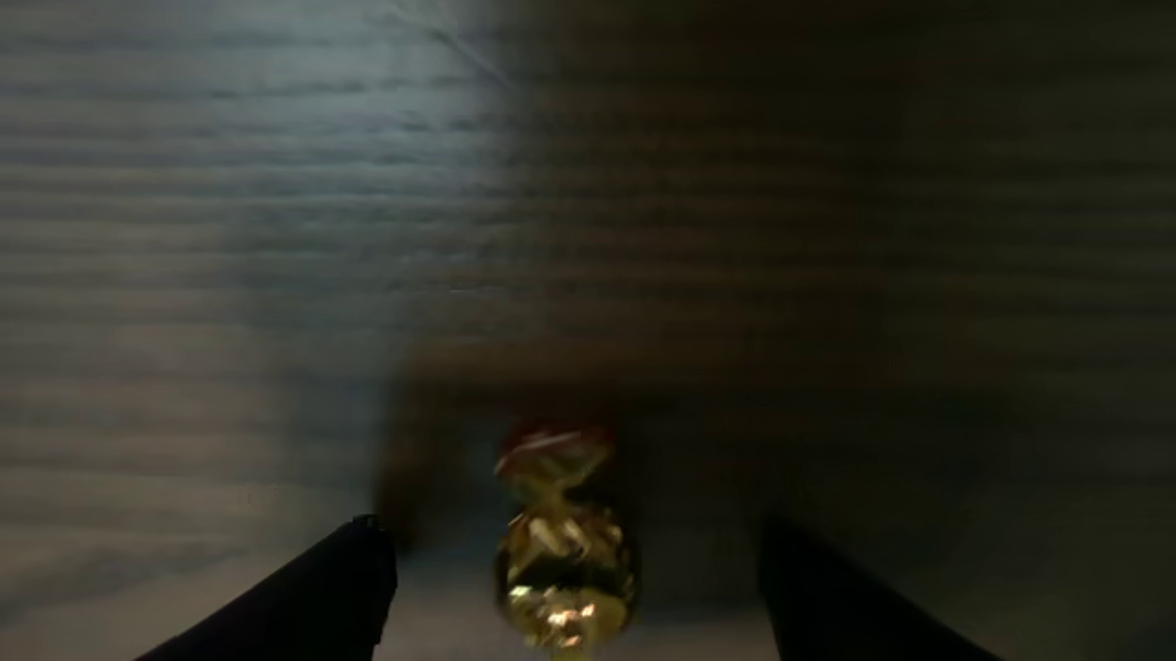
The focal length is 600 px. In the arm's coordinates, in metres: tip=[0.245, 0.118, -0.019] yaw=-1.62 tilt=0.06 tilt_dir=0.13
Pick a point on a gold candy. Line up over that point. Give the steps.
Gold candy: pixel (563, 560)
Where the gripper would land: (586, 520)
Gap right in the image ≈ -0.003 m
Gap up in the image ≈ 0.004 m
Image right, in the arm's axes = (cos(yaw), sin(yaw)) = (cos(-1.62), sin(-1.62)) = (-0.049, -0.999)
Image up, in the arm's axes = (-sin(yaw), cos(yaw)) = (0.999, -0.049)
Move = gap right · image right + gap up · image up = -0.003 · (-0.049, -0.999) + 0.004 · (0.999, -0.049) = (0.004, 0.003) m
Target = tip + move = (0.245, 0.118) + (0.004, 0.003) = (0.249, 0.121) m
Distance to move = √(0.004² + 0.003²) = 0.005 m
Lined up to begin with (within 0.02 m)? 0.005 < 0.02, so yes
